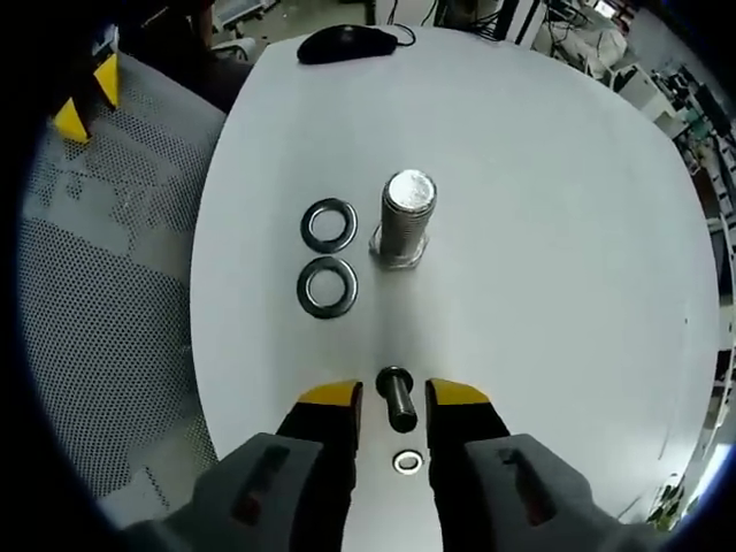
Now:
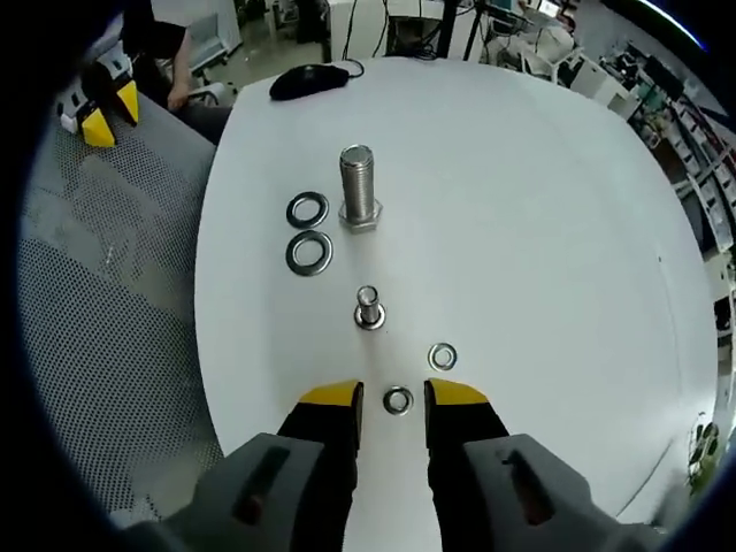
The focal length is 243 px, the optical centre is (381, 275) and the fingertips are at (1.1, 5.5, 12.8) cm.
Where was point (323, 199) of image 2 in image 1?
[351, 212]
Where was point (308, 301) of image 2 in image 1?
[319, 333]
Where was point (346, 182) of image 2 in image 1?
[388, 220]
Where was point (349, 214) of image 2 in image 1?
[384, 250]
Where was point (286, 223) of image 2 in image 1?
[300, 241]
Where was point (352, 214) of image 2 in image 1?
[389, 251]
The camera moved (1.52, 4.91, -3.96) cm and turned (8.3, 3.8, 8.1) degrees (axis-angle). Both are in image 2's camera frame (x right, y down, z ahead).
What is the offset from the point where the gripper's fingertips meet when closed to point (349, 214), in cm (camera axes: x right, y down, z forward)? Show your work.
Match in image 1: (384, 250)
Lens distortion: small
With the camera's turn undone = (384, 250) rotated by (-8.3, -3.8, -8.1) degrees = (367, 286)
Disparity in y = 286 - 214 = 72 px
Pixels from centre = 286 - 275 = 11 px
Depth = (focal length * move down - pixels from centre * move ahead) / disparity = (243 * 4.91 - 11 * (-3.96)) / 72 = (1193.13 - (-43.56)) / 72 = 1236.69 / 72 = 17.2 cm
Right of the camera ≈ -2.4 cm
Down from the camera ≈ -4.4 cm
From the fingertips = (right, down, depth) - fingertips = (-2.4, -4.4, 17.2) - (1.1, 5.5, 12.8) = (-3.5, -9.9, 4.4) cm
Between the fingers? no
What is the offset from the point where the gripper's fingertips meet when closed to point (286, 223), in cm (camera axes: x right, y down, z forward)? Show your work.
Match in image 1: (300, 241)
Lens distortion: small
With the camera's turn undone = (300, 241) rotated by (-8.3, -3.8, -8.1) degrees = (281, 289)
Disparity in y = 289 - 223 = 66 px
Pixels from centre = 289 - 275 = 14 px
Depth = (focal length * move down - pixels from centre * move ahead) / disparity = (243 * 4.91 - 14 * (-3.96)) / 66 = (1193.13 - (-55.44)) / 66 = 1248.57 / 66 = 18.9 cm
Right of the camera ≈ -7.9 cm
Down from the camera ≈ -4.4 cm
From the fingertips = (right, down, depth) - fingertips = (-7.9, -4.4, 18.9) - (1.1, 5.5, 12.8) = (-9.0, -9.9, 6.1) cm
Between the fingers? no
